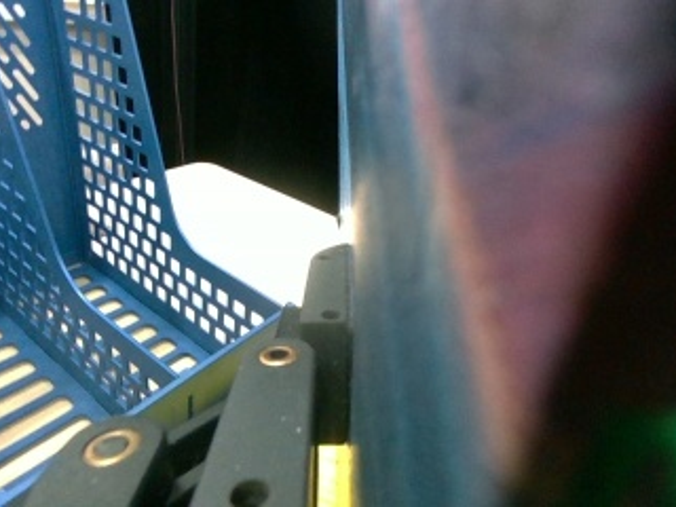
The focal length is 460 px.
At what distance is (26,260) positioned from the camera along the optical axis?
305mm

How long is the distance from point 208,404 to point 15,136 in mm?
178

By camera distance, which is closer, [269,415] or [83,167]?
[269,415]

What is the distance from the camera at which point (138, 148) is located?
332 mm

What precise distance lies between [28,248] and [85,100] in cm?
12.6

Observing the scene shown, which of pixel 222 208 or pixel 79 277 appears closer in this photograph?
pixel 79 277

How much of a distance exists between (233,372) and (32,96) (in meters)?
0.270

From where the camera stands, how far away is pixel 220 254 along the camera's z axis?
0.501 metres

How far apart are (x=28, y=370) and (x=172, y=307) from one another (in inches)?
4.14

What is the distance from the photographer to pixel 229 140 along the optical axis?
57.02 inches

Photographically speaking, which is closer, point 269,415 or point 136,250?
point 269,415

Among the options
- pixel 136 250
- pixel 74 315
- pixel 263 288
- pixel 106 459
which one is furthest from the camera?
pixel 263 288

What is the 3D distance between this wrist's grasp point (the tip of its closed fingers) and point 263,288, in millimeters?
360

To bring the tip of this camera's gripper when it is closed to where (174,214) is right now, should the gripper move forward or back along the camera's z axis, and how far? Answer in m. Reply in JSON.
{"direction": "forward", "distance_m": 0.222}

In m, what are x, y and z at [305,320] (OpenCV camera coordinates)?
(-0.006, 0.012, 0.085)

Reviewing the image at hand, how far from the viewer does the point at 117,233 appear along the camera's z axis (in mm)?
392

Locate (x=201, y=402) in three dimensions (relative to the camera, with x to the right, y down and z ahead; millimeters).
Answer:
(-72, 79, 244)

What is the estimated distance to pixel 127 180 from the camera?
0.354m

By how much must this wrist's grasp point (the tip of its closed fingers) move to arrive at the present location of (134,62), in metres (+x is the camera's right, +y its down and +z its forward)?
(-0.146, -0.134, 0.190)

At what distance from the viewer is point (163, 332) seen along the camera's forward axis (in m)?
0.374

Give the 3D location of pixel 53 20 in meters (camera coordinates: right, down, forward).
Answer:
(-0.206, -0.169, 0.332)

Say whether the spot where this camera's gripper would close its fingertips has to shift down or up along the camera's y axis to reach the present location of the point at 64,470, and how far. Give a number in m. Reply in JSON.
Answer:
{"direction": "down", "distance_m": 0.018}

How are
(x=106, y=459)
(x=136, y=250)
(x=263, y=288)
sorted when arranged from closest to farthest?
(x=106, y=459), (x=136, y=250), (x=263, y=288)

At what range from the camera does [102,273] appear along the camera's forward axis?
0.426 meters

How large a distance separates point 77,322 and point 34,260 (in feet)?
0.165

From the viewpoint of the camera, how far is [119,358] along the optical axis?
0.275m

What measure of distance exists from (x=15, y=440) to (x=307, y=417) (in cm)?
30.4
